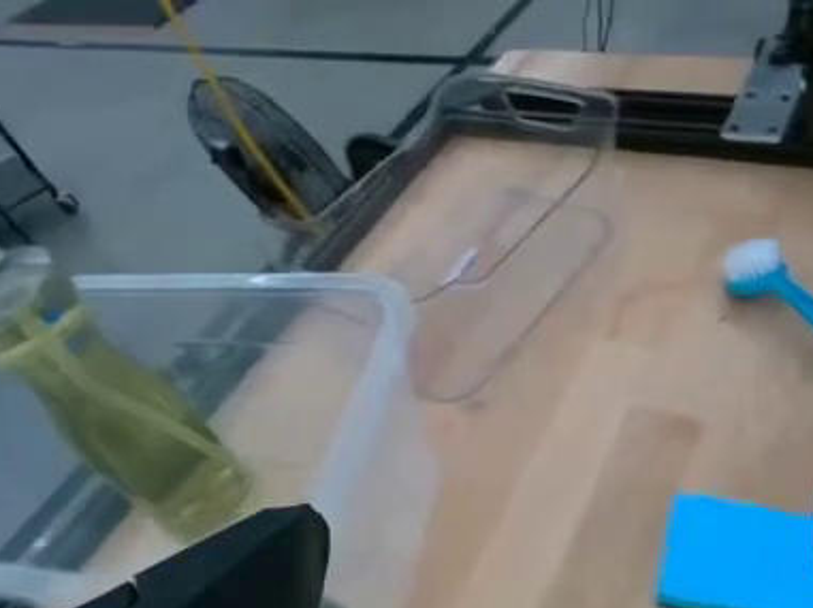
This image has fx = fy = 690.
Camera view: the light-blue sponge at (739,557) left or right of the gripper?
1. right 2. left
1
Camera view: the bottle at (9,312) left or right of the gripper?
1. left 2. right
1
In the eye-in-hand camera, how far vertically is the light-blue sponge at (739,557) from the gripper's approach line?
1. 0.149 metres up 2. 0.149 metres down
2
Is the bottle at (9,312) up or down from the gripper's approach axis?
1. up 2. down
2
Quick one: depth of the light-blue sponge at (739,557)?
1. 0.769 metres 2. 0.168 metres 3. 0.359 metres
3
